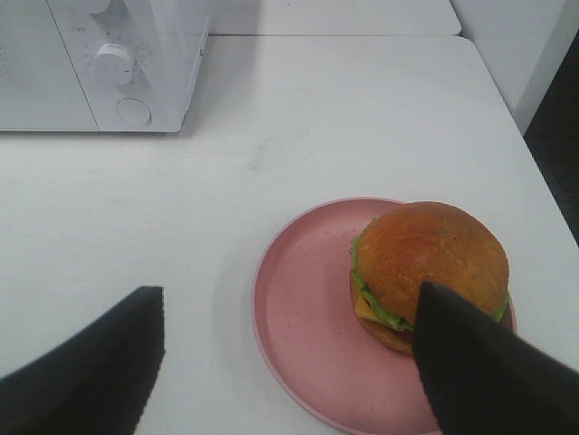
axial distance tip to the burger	6.5 inches
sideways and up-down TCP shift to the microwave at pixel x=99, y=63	left 6.8 inches, then up 1.5 inches
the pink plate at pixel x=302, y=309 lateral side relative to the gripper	right
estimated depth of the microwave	17.0 inches
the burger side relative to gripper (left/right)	right
